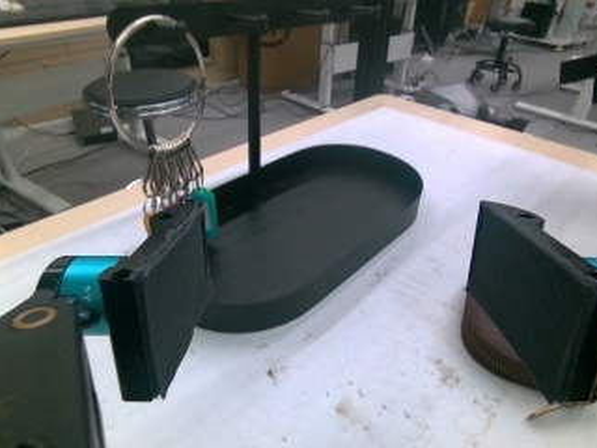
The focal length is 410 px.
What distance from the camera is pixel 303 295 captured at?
0.296 m

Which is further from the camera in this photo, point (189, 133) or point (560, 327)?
point (189, 133)

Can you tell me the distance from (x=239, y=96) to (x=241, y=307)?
100.43 inches

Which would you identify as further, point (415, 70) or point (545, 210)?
point (415, 70)

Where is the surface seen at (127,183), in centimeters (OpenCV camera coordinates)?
(-71.3, -16.8, 170.3)

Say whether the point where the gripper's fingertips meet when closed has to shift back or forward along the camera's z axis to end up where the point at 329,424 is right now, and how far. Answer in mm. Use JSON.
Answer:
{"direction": "forward", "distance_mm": 125}

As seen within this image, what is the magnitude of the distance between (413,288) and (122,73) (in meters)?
1.200

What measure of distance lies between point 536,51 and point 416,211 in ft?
13.999

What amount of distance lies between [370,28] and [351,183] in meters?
1.096

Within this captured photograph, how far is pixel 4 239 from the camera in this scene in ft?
1.251

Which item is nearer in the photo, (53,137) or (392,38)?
(53,137)

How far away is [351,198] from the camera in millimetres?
443

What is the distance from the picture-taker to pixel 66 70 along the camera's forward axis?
5.321ft

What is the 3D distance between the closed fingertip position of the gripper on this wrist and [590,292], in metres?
0.060

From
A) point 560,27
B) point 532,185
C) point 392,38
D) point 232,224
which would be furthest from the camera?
point 560,27

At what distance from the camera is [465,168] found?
507 millimetres

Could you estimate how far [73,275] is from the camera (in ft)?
0.266

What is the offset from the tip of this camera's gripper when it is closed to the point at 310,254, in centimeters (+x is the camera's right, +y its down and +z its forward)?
(0.0, 2.0, 25.1)

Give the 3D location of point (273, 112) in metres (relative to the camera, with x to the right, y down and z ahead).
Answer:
(-0.148, -0.658, 2.407)

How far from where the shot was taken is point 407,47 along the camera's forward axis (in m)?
2.566

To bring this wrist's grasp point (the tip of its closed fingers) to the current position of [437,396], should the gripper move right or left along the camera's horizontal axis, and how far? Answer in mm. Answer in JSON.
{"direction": "right", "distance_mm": 77}

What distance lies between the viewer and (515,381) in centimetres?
25.9

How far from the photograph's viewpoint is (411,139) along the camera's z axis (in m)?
0.580

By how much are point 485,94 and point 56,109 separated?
2690 mm

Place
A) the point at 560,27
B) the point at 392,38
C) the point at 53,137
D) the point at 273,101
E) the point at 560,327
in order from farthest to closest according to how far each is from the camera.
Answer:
the point at 560,27 > the point at 273,101 > the point at 392,38 > the point at 53,137 > the point at 560,327

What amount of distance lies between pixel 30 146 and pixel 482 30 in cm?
361.9

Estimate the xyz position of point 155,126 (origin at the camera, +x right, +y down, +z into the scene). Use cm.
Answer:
(-76.2, -52.4, 217.3)
